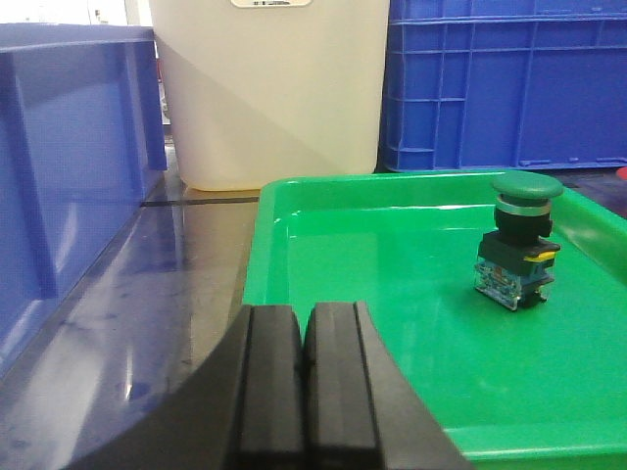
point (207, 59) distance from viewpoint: 45.7 centimetres
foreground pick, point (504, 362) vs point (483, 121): point (504, 362)
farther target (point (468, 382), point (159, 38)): point (159, 38)
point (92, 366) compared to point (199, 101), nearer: point (92, 366)
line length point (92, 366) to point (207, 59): 30.3 centimetres
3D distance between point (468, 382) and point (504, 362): 2.5 centimetres
